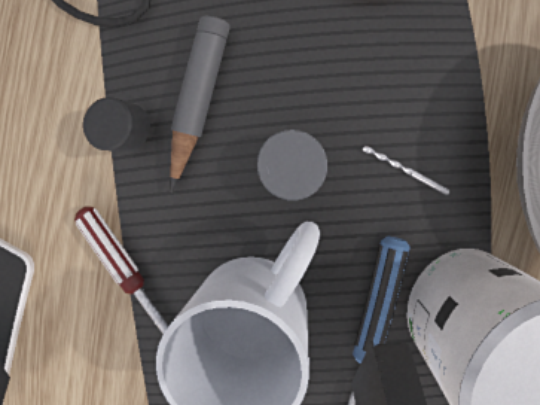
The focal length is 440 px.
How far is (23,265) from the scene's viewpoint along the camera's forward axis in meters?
0.267

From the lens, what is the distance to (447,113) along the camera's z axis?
0.817 feet

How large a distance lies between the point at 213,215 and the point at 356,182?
87mm

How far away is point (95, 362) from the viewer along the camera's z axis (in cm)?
27.9

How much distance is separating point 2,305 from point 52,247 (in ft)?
0.208

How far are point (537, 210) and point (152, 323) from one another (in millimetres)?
256

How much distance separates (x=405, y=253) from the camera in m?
0.240

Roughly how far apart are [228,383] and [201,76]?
172mm

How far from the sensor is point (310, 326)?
266mm

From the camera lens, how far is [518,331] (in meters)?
0.148

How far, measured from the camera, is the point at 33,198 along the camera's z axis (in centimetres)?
27.1

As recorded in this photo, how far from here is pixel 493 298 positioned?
0.171 m

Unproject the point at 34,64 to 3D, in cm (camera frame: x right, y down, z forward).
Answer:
(-15.6, -9.9, 26.2)

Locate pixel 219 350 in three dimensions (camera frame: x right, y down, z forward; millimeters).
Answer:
(-30, 92, 263)

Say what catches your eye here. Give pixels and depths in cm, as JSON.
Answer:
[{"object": "marker", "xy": [197, 91], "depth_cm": 24.0}, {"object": "mug", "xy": [240, 347], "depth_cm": 26.6}, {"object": "screwdriver", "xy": [116, 259], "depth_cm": 25.4}, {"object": "can", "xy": [505, 350], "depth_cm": 14.9}, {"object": "cylinder", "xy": [292, 164], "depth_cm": 23.3}]
